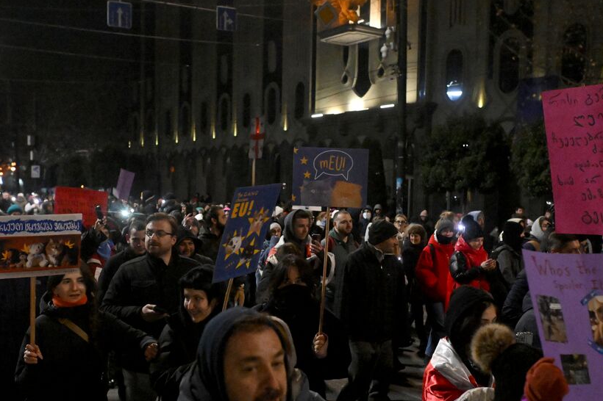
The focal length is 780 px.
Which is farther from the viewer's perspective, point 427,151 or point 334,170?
point 427,151

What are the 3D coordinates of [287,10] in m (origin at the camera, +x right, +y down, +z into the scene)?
(-0.77, -10.11, 42.73)

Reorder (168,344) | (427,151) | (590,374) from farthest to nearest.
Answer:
(427,151) > (168,344) > (590,374)

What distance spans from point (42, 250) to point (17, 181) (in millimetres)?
44819

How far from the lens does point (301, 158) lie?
7819 millimetres

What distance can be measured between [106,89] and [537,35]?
39.9 metres

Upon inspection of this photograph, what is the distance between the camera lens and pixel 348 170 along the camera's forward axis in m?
7.83

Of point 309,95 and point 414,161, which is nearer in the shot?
point 414,161

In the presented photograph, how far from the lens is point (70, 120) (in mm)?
53608

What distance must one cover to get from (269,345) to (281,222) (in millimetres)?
10720

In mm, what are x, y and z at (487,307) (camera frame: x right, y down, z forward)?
(938, 538, 3921)

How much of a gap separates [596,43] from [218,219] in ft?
53.9

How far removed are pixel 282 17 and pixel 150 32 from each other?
20.3m

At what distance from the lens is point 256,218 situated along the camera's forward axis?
6.04 metres

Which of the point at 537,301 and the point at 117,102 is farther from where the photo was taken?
the point at 117,102

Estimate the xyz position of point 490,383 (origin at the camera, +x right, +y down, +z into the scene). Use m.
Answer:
(0.88, 0.85, 3.59)

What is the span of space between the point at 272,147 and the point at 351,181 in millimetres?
36466

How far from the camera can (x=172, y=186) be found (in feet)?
191

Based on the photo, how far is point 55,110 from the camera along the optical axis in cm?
5243

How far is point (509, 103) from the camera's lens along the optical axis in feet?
88.4

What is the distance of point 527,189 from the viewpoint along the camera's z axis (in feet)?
73.6

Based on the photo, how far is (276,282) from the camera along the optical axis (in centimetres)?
589

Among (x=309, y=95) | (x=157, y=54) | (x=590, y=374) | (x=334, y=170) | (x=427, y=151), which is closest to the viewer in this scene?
(x=590, y=374)
